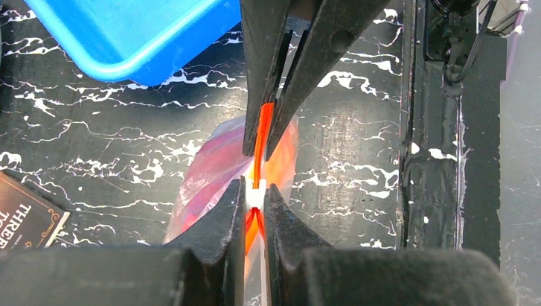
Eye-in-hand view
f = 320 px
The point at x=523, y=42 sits 0.463 metres from the camera.
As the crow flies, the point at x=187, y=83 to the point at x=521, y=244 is 0.484 metres.
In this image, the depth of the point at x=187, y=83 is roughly 0.434 metres.
